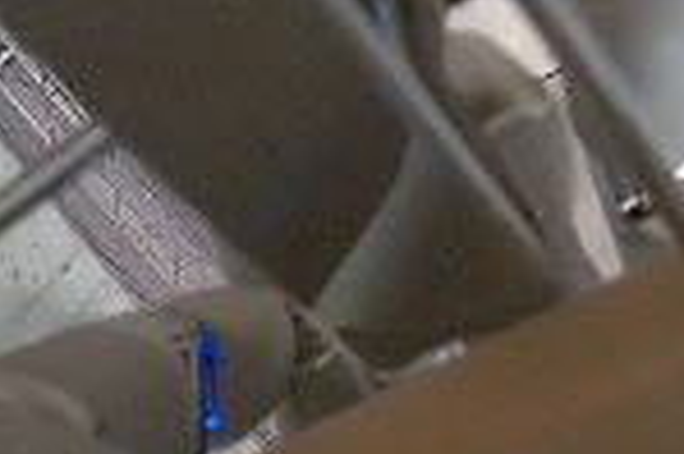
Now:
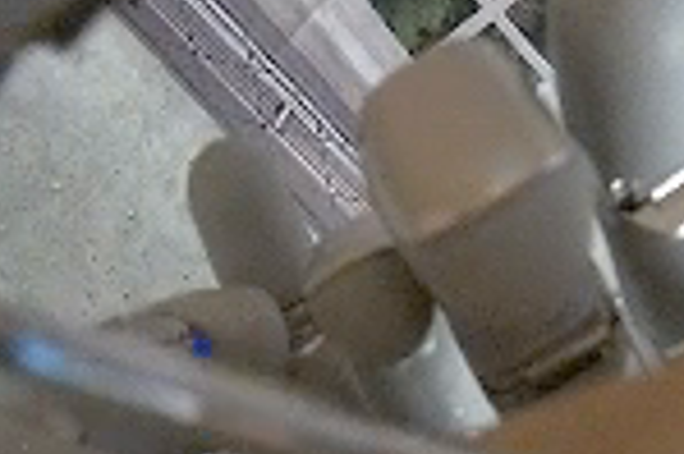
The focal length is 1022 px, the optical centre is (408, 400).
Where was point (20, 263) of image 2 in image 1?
out of view
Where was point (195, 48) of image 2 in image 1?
out of view
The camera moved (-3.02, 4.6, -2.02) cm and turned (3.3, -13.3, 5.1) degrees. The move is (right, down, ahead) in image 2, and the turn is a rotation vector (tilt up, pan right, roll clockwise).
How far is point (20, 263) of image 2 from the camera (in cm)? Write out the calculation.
Match in image 1: out of view, so can't triangulate
Estimated depth ≈ 83.3 cm
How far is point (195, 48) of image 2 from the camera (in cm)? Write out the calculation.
Match in image 1: out of view, so can't triangulate
Estimated depth ≈ 79.1 cm
